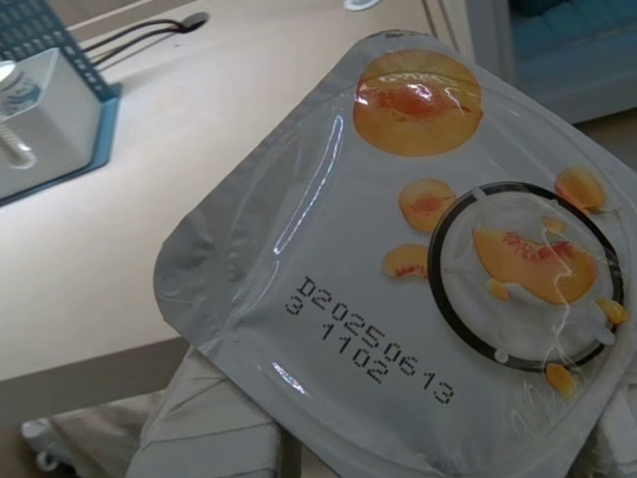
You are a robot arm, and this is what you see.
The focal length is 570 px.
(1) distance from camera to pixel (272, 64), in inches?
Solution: 31.0 inches.
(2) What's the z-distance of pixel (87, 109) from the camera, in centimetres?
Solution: 80.7 centimetres.
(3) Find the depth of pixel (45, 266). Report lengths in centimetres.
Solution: 67.8 centimetres.
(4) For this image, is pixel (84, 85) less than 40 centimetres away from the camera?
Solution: No.
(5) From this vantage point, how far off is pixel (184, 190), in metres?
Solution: 0.675 metres.
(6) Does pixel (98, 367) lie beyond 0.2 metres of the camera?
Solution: Yes.
